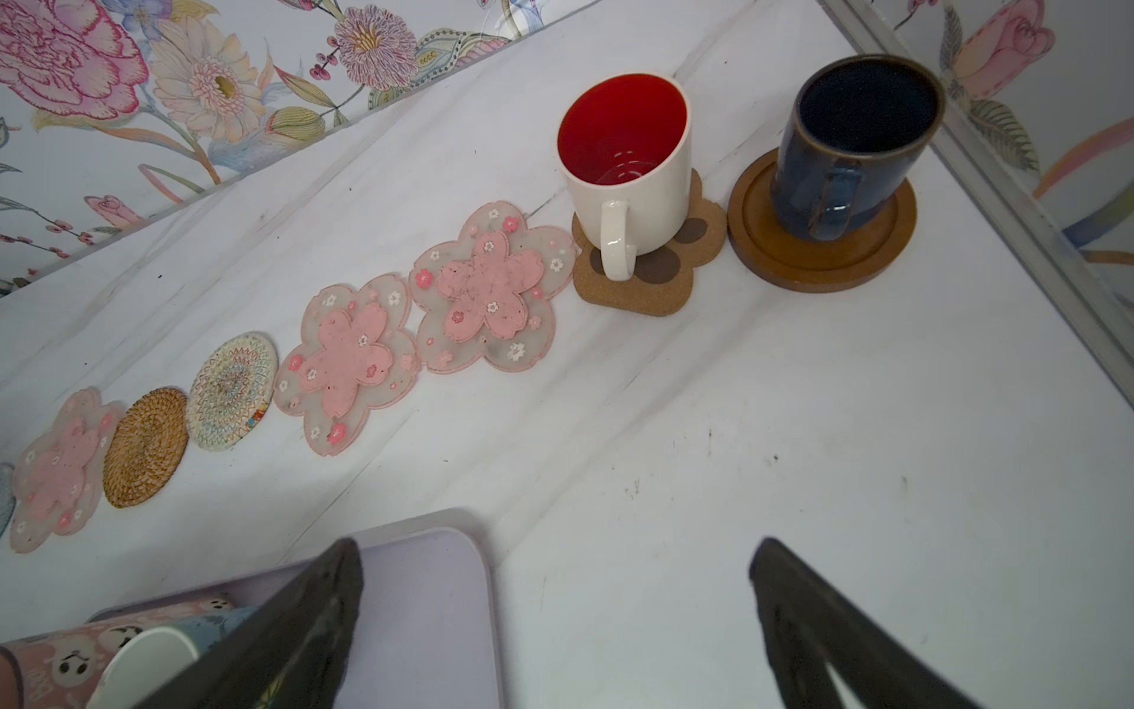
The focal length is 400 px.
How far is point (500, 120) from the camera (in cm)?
40.1
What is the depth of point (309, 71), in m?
0.46
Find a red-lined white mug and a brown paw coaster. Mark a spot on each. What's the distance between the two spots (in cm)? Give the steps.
Red-lined white mug: pixel (623, 151), depth ≈ 29.3 cm
Brown paw coaster: pixel (655, 291), depth ≈ 28.6 cm
Difference across the image ≈ 10.0 cm
Depth difference = 29.3 - 28.6 = 0.7 cm
Straight-line distance = √(difference across the image² + depth difference²) = √(10.0² + 0.7²) = 10.0 cm
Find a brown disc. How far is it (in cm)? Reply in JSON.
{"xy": [151, 436], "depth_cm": 39.3}
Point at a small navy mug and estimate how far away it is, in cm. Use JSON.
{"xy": [868, 111], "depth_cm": 22.1}
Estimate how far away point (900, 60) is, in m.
0.20
